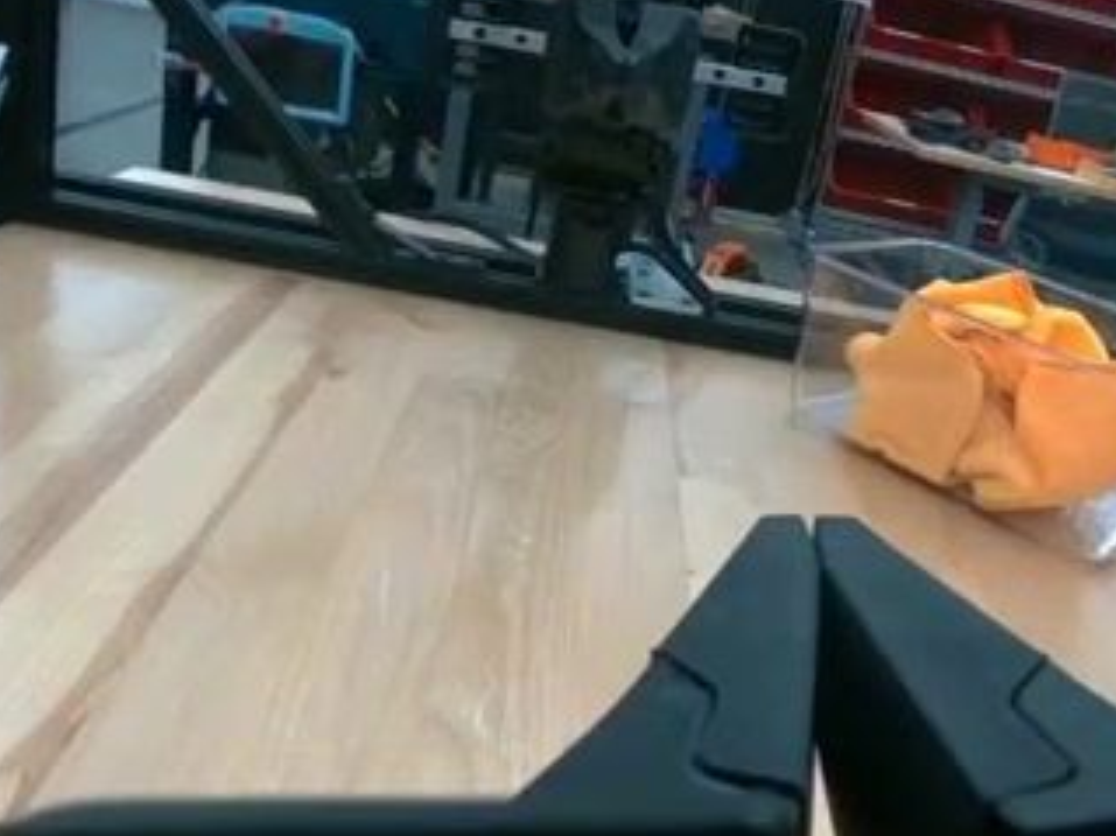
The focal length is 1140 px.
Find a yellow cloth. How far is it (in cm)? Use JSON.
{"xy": [1002, 411], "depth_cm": 58.2}
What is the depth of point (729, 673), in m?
0.072
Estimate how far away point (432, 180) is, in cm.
291.7
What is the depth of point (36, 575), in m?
0.381
